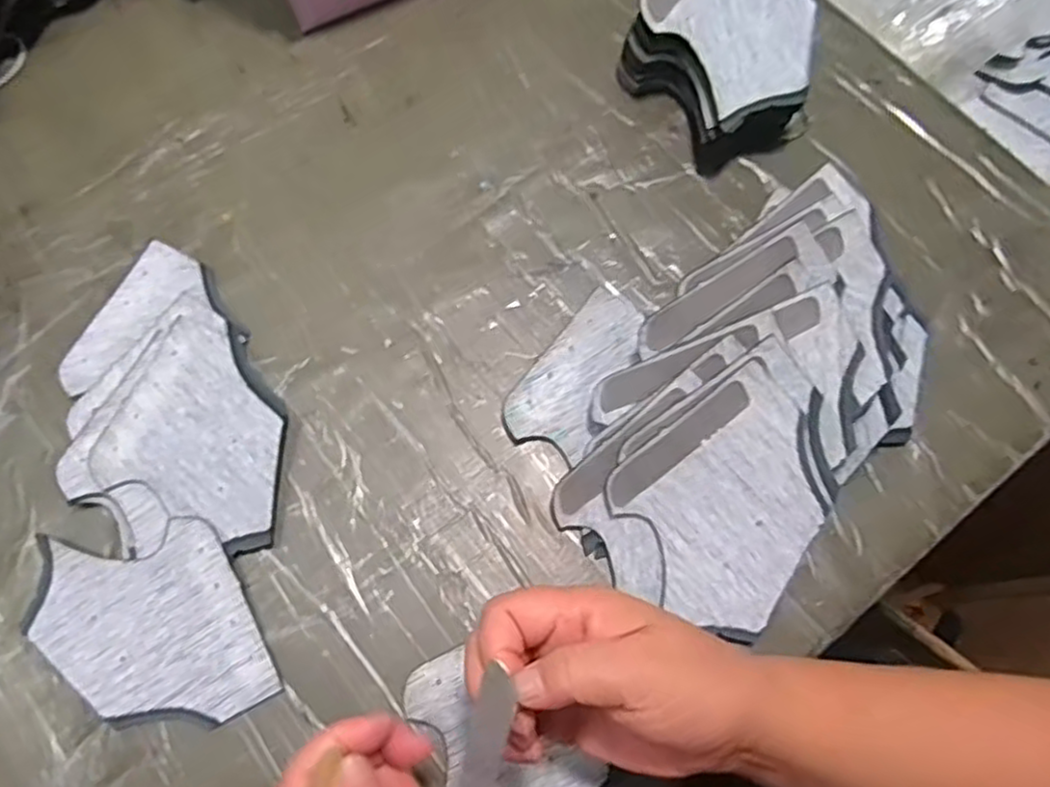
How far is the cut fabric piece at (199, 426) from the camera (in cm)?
42.1
